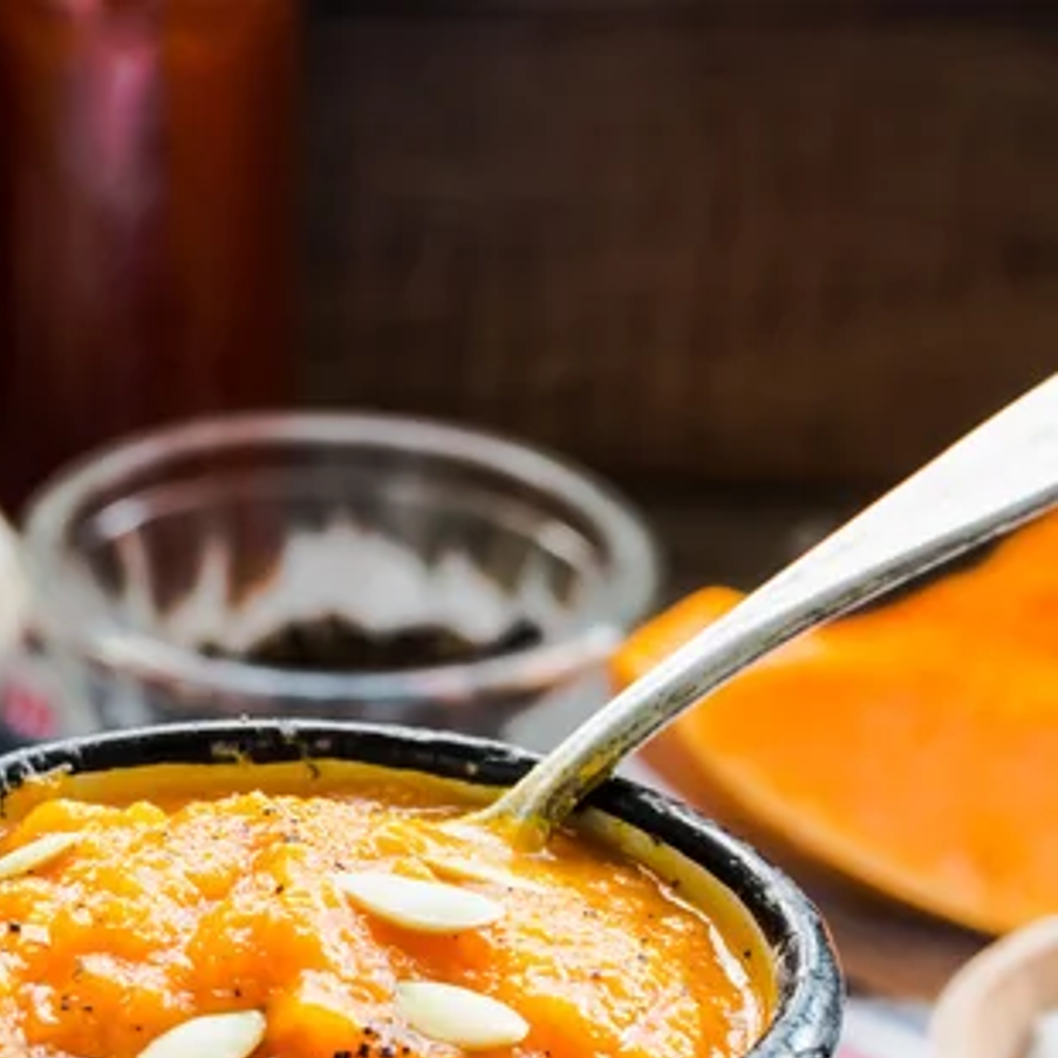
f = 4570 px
### Roughly how long would you say the pumpkin seed at column 418, row 902 is? Report lengths in mm. Roughly is fine.
13 mm

### What's the camera depth reading for the pumpkin seed at column 418, row 902?
(A) 811 mm
(B) 189 mm
(C) 391 mm
(D) 1681 mm
(C) 391 mm

